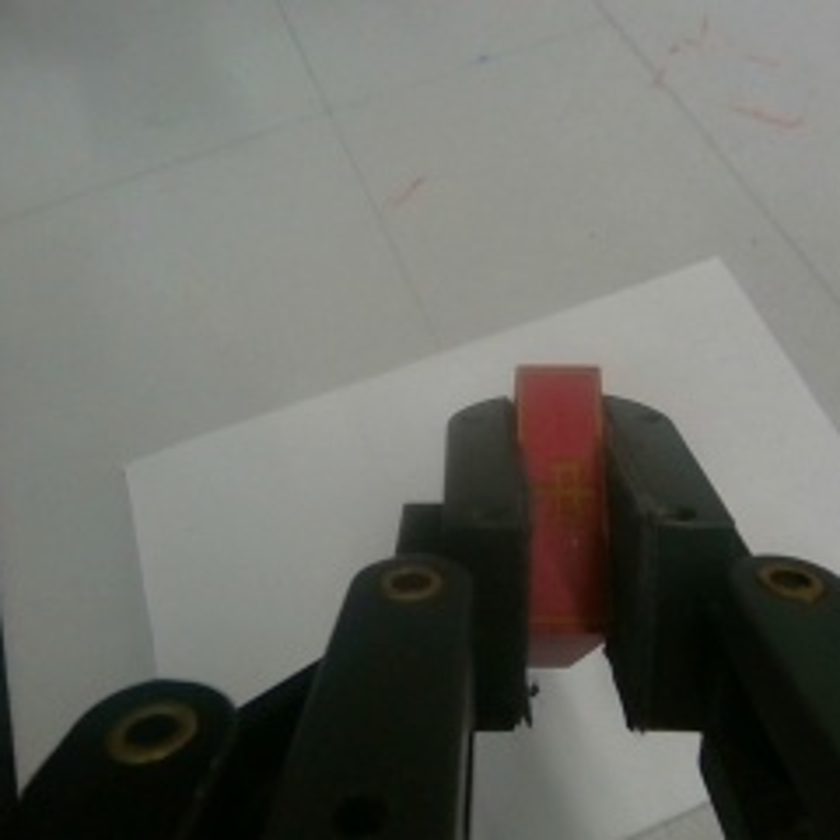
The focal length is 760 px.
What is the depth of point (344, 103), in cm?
22.3
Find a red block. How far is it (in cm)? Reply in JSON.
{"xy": [561, 414], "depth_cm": 9.7}
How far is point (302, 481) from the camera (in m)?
0.167
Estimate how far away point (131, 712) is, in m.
0.059
